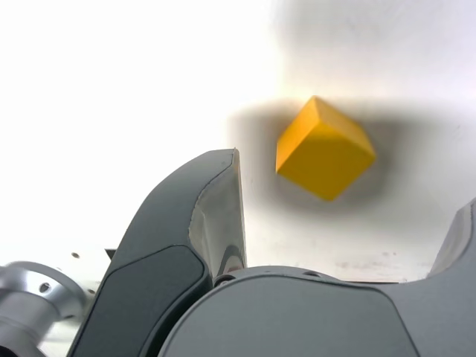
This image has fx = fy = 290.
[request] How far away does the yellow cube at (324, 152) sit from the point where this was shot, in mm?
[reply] 159 mm
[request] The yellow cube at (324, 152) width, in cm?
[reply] 5.3 cm
